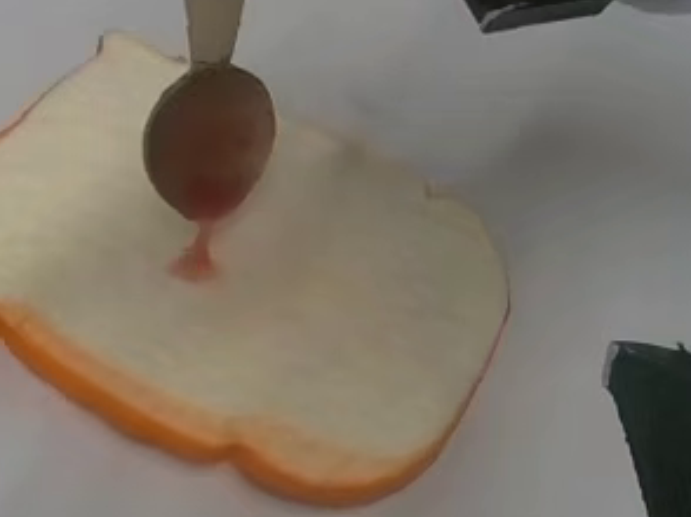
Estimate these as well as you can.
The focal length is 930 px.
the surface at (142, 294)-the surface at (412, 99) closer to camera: The surface at (142, 294)
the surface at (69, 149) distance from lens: 25 centimetres
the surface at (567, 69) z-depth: 34 centimetres
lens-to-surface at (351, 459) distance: 20 centimetres
